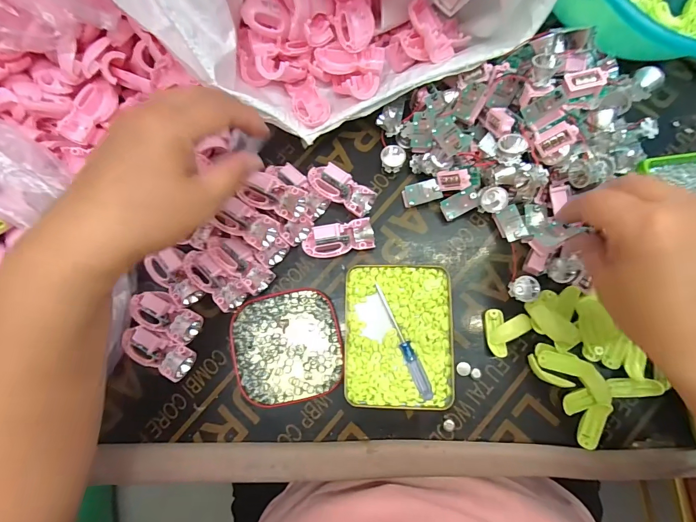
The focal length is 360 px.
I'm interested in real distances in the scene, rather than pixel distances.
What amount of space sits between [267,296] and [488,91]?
0.925ft

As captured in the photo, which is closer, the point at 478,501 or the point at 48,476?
the point at 48,476

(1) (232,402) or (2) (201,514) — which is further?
(2) (201,514)

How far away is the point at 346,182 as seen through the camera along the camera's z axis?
0.349 meters

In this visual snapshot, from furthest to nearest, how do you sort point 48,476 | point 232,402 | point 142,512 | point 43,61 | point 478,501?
point 142,512
point 43,61
point 232,402
point 478,501
point 48,476

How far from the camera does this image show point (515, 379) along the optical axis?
1.076 ft

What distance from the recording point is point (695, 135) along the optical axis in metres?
0.358

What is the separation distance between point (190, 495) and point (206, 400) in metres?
0.981

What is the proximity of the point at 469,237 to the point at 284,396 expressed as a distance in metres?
0.232

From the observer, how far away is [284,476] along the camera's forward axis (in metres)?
0.316

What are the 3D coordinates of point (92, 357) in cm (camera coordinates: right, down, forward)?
(-15.6, 5.9, 22.1)

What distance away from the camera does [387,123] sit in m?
0.351

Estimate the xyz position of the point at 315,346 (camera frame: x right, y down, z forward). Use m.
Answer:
(-0.031, 0.080, 0.341)

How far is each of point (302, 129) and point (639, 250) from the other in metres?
0.289

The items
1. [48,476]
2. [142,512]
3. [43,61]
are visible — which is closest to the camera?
[48,476]

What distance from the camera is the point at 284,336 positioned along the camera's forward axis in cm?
34.5

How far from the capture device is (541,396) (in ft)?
1.065

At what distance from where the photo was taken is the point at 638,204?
8.56 inches

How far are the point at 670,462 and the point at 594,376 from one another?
0.085 meters

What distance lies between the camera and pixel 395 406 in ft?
1.061

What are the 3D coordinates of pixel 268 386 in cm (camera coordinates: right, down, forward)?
(-7.4, 11.7, 33.8)

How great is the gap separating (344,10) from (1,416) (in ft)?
1.292
